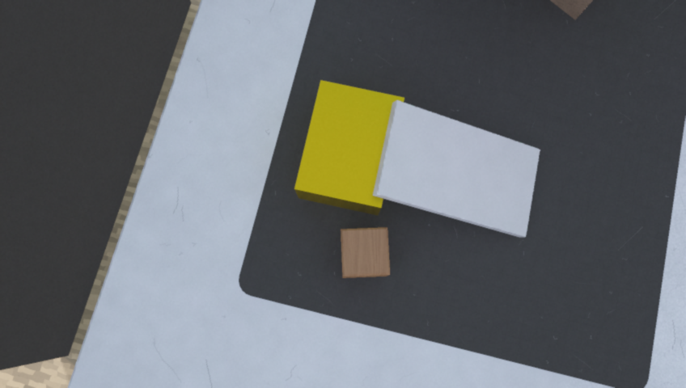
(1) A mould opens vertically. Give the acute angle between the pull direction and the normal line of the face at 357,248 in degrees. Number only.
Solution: 0
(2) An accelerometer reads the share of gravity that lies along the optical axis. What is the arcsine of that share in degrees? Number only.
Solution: 80
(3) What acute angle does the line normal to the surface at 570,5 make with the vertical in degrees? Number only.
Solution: 90
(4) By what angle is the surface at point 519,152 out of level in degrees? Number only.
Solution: 19
